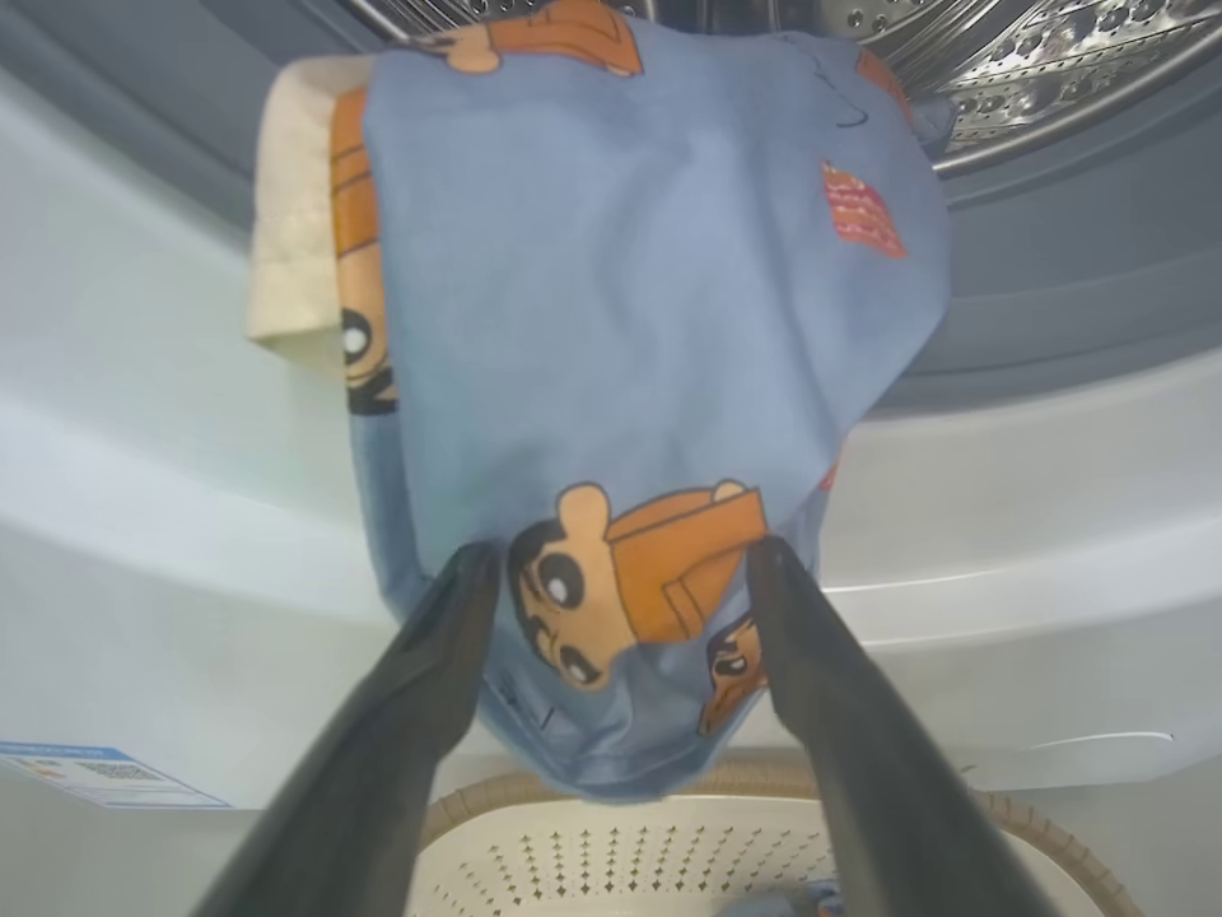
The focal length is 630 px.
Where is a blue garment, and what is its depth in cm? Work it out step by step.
Location: (661, 256)
Edge pixels: (364, 386), (862, 415)
Span in the image = √((862 − 364)² + (415 − 386)²) = 499 px
True span ≈ 7.6 cm
Distance from the camera = focal length × true span / span in the image = 630 × 7.6 / 499 = 9.6 cm
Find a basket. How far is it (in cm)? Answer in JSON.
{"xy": [531, 851], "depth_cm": 27.3}
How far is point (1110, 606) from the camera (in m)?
0.17
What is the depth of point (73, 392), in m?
0.12
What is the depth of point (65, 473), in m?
0.13
